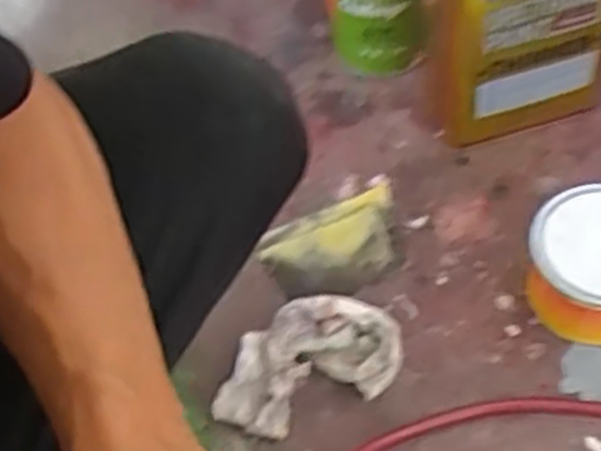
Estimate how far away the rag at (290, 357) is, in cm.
72.9
